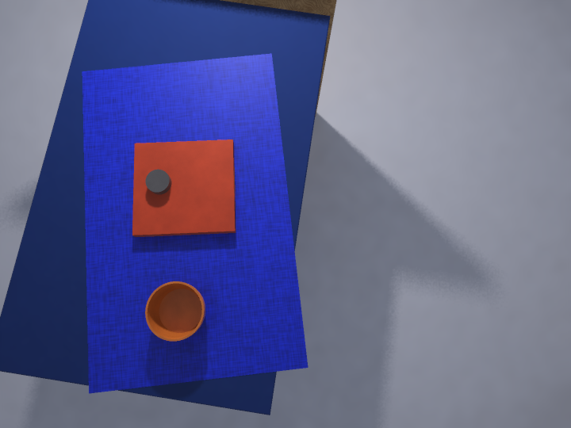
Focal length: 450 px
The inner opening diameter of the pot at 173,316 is 9 cm.
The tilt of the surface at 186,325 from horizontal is 1 deg.
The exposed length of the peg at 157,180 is 2 cm.
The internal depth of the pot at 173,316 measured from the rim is 5 cm.
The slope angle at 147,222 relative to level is 0 deg.
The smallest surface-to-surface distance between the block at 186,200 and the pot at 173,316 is 9 cm.
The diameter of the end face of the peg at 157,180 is 4 cm.
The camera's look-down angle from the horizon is 78 deg.
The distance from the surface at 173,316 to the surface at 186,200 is 21 cm.
